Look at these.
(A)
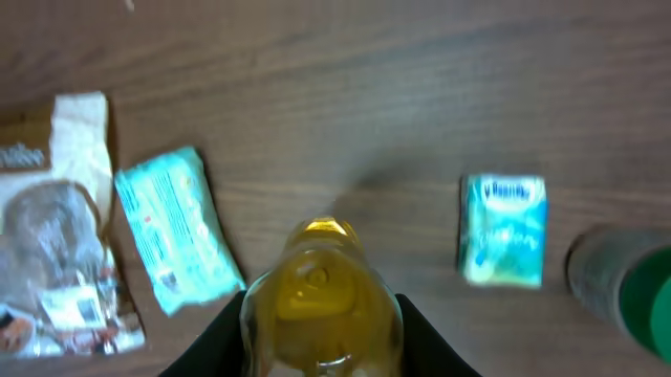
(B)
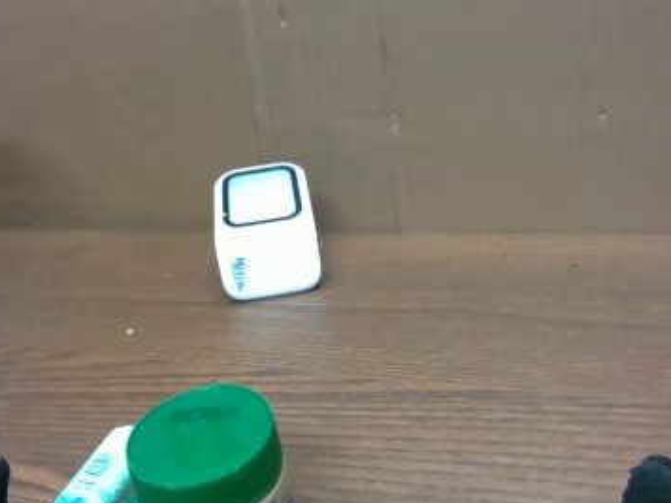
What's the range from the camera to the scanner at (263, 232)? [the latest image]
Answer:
53.9 cm
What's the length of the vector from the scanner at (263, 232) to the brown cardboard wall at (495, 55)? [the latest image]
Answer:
26.3 cm
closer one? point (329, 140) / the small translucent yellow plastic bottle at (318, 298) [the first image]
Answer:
the small translucent yellow plastic bottle at (318, 298)
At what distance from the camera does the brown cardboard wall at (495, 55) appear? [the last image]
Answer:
55.3 cm
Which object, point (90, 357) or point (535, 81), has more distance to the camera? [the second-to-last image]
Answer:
point (90, 357)
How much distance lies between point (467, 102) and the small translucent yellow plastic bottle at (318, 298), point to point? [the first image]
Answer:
22.6 cm
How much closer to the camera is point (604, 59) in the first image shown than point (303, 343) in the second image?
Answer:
24.1 cm
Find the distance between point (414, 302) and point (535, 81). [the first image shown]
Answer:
19.0 cm
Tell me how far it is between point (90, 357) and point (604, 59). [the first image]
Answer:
50.6 cm
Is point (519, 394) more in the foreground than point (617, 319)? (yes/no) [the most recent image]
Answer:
yes
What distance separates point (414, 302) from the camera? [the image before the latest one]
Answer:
27.1 cm
